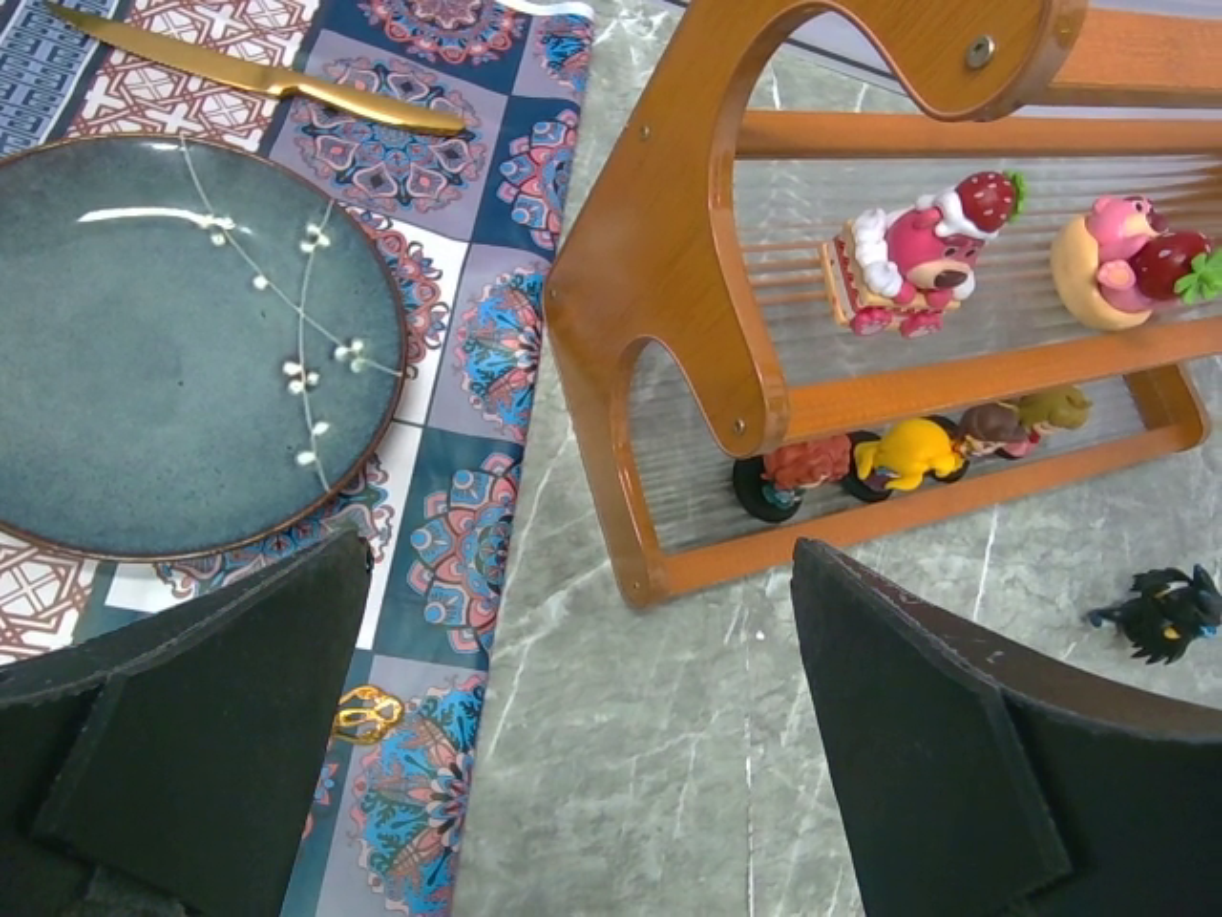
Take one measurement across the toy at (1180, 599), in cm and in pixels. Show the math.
True span ~ 6.4 cm
Endpoints: (1128, 641), (1209, 577)
Span in the image = sqrt((1209 - 1128)**2 + (641 - 577)**2) = 103 px
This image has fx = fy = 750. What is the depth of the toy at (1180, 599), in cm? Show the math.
Depth = focal length * true span / span in the image = 750 * 6.4 / 103 = 46.6 cm
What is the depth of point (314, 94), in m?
0.423
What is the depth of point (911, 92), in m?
0.180
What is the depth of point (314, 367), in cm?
37.1
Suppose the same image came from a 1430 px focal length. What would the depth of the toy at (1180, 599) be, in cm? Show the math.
Depth = focal length * true span / span in the image = 1430 * 6.4 / 103 = 88.9 cm
